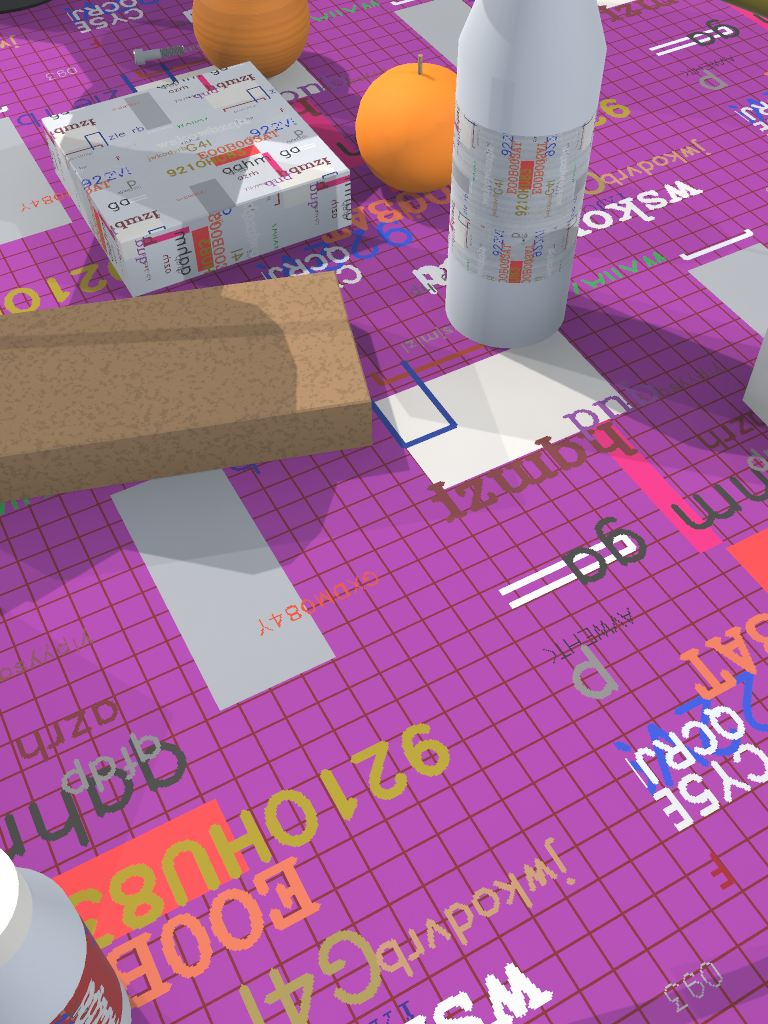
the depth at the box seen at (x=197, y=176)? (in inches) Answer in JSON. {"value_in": 22.4}
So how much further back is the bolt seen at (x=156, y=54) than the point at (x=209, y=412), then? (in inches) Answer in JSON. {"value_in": 9.2}
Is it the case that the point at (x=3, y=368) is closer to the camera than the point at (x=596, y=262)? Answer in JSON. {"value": true}
